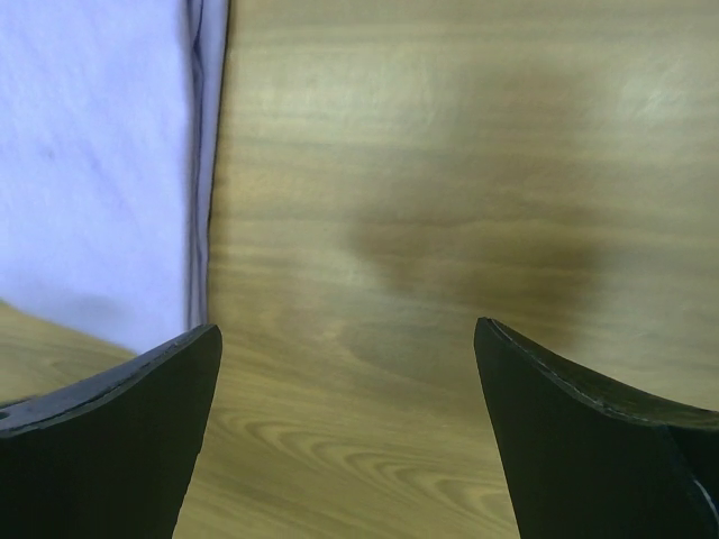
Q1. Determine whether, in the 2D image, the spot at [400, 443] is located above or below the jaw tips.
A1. Below

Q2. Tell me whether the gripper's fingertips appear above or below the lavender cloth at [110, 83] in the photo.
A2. Below

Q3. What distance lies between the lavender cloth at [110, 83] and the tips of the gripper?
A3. Roughly 6.1 in

